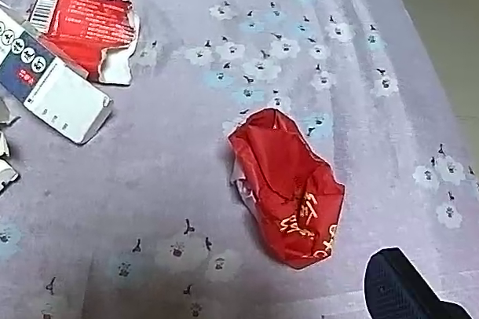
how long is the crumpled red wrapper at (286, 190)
85 mm
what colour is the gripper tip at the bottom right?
Black
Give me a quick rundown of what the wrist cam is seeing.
A crumpled wrapper with printed characters lies on a flower-patterned cloth. More torn or flattened packaging is bunched at the upper left, and a dark gripper tip pokes in at the lower right.
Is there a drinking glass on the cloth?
No, there's no drinking glass in view.
